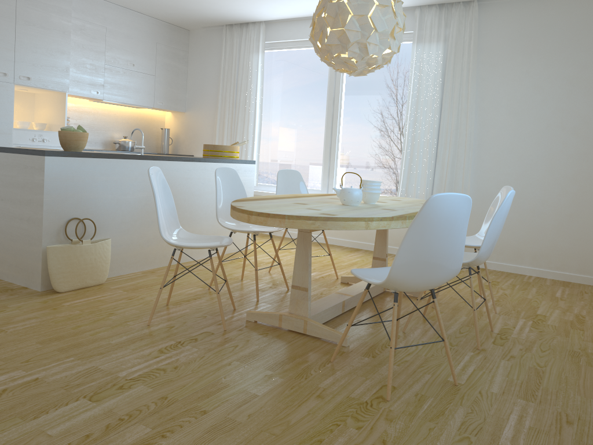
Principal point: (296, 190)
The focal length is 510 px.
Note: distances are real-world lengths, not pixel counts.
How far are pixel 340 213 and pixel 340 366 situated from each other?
77 cm

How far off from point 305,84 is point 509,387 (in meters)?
4.68

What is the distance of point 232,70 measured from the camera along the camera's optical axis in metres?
6.77

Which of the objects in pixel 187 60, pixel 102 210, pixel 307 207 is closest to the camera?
pixel 307 207

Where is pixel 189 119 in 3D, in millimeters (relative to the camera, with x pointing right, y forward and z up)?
(-1516, 7272, 1008)

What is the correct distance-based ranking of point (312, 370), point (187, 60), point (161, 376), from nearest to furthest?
point (161, 376) → point (312, 370) → point (187, 60)

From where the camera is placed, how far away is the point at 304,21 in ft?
20.6

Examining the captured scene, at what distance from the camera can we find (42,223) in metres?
3.42

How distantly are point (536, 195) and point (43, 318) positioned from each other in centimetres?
437

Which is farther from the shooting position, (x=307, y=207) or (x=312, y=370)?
(x=307, y=207)

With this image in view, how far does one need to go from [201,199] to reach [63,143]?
140 cm

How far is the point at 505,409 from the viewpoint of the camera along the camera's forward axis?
2.17 meters

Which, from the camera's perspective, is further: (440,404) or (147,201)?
(147,201)

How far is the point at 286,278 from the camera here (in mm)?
4276

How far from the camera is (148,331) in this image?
282cm

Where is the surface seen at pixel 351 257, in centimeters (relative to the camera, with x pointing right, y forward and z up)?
(58, 539, -71)

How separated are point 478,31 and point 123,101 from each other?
419 centimetres

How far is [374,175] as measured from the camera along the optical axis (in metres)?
5.96

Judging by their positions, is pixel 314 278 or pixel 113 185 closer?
pixel 113 185

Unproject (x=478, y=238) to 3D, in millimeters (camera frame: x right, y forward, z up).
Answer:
(1398, 3946, -372)

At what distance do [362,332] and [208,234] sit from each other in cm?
226

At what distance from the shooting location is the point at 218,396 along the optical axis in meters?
2.13

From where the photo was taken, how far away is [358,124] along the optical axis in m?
6.05
